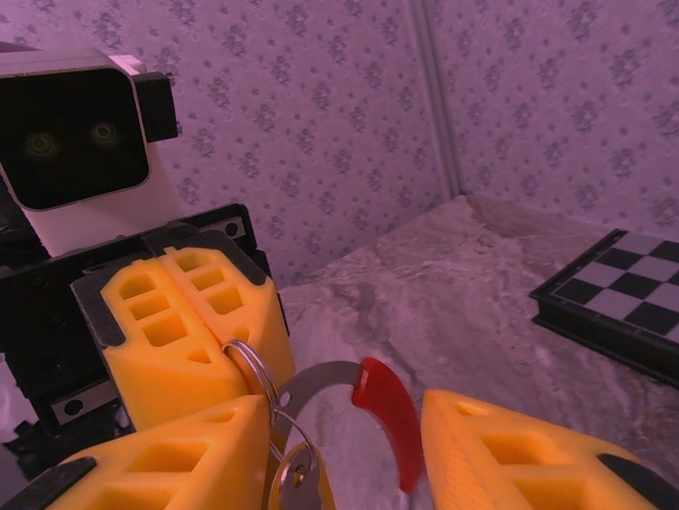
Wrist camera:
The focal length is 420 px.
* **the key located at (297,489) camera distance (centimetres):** 10.4
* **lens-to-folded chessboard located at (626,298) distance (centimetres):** 44.8
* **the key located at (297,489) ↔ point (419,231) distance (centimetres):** 74.2
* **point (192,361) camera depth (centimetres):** 10.4
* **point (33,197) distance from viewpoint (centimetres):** 13.3
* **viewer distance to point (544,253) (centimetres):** 63.0
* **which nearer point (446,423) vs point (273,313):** point (446,423)
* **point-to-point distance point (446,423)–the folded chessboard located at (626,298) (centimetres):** 47.5
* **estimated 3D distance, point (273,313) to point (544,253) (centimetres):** 60.7
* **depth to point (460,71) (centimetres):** 78.9
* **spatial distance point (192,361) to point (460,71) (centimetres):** 82.7
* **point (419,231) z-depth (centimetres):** 81.9
